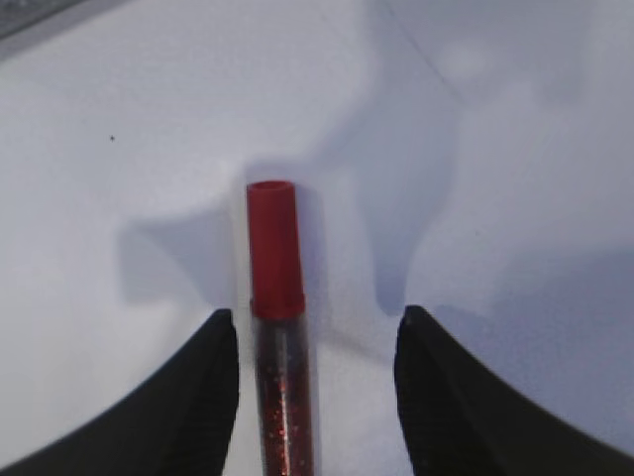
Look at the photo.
[request] Depth to the red glue located at (274,258), please. (in cm) Answer in JSON.
[reply] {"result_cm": 11.6}
[request] Q: distance between the point at (248,292) and the red glue located at (274,258) (cm)? Answer in JSON.
[reply] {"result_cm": 1.8}
[request] is the camera less than 20 cm away from the point at (445,26)
Answer in JSON.
[reply] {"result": true}
[request] Which is nearer to us in this shot, the point at (132,83) or the point at (603,402)? Answer in JSON.
[reply] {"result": "point at (132,83)"}
[request] What's the distance to the point at (533,53) from the camera position (cm)? Answer in JSON.
[reply] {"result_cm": 11.4}
[request] Please tell me the depth of the point at (496,86) as seen from the camera. (in cm) Answer in JSON.
[reply] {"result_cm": 11.6}
[request] Find the distance between the point at (527,374) and the camera. (in cm) Answer in JSON.
[reply] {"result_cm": 13.5}
[request] what is distance of the point at (248,292) to the camera
(in cm) Answer in JSON.
[reply] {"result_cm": 12.9}
